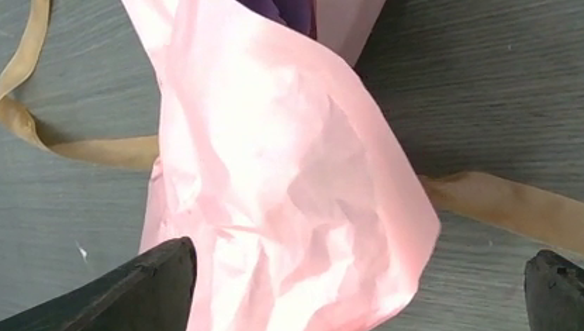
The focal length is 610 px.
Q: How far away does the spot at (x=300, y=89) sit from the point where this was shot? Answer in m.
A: 0.173
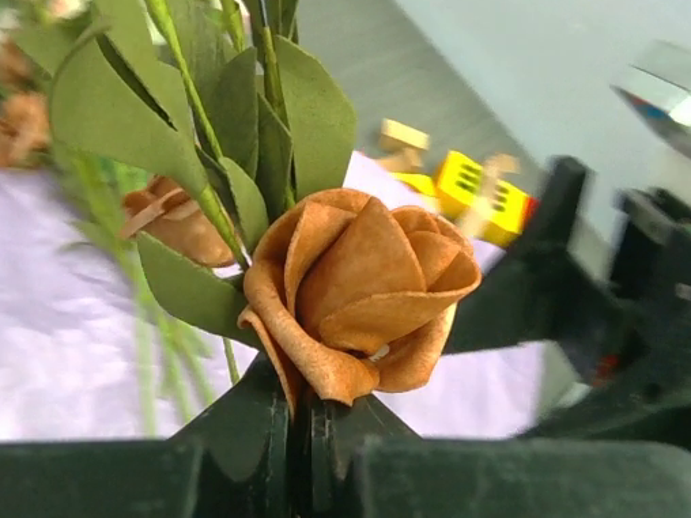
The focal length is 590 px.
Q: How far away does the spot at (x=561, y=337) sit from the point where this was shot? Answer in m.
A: 0.315
